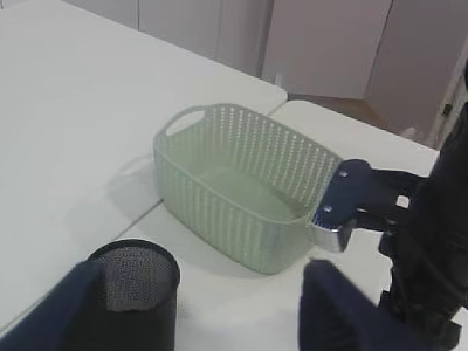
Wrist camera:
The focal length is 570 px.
1. Left of the end effector or right of it, where's the pen holder near (131, 310)?
left
2. What forward advance puts the fingertips level with the pen holder near (131, 310)? Answer in cm.
27.7
